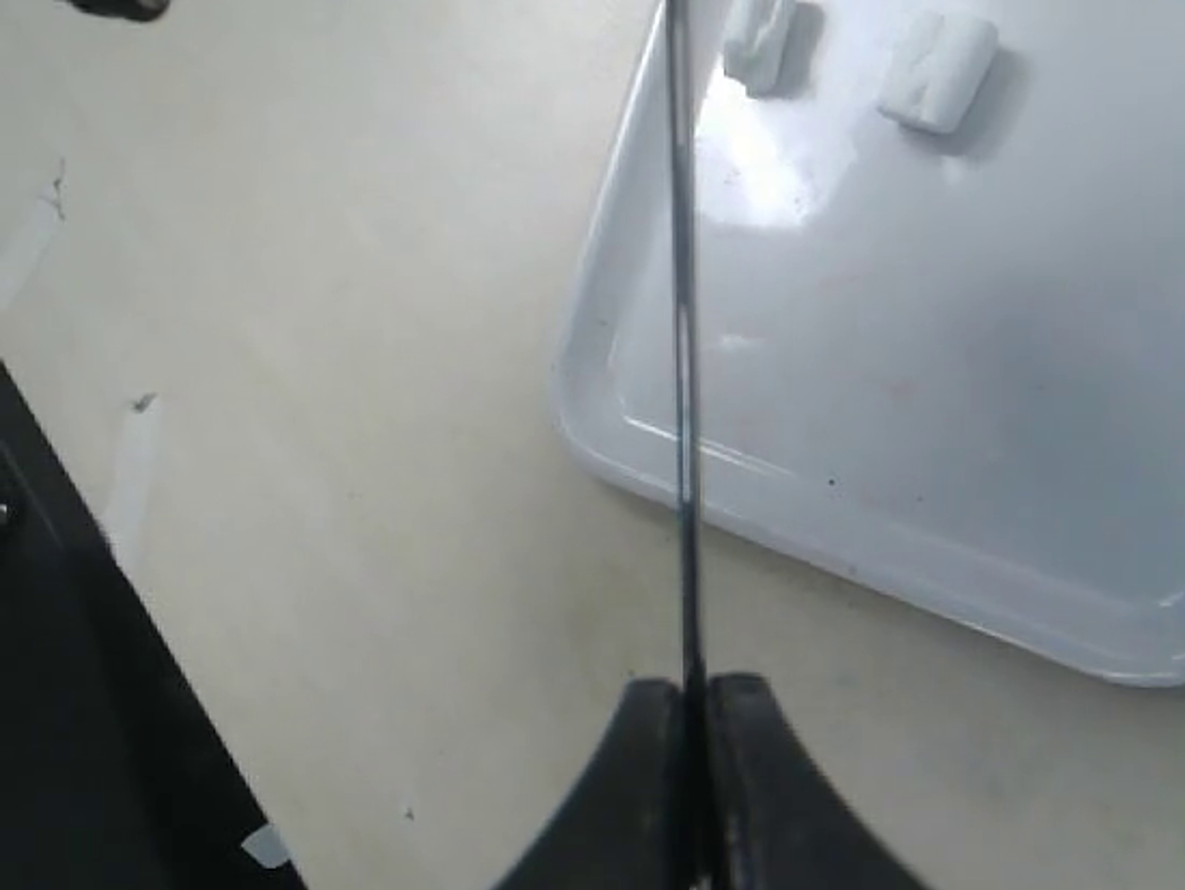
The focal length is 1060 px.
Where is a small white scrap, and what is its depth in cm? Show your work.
Position in the image: (940, 63)
Endpoints: (897, 48), (978, 89)
Span in the image = √((978 - 897)² + (89 - 48)²) = 91 px
Real span ≈ 2.3 cm
Depth = focal length · real span / span in the image = 1060 · 2.3 / 91 = 26.8 cm
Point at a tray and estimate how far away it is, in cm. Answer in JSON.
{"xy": [1041, 365], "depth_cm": 25.8}
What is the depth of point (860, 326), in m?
0.279
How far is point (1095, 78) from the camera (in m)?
0.256
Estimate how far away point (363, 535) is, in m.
0.351
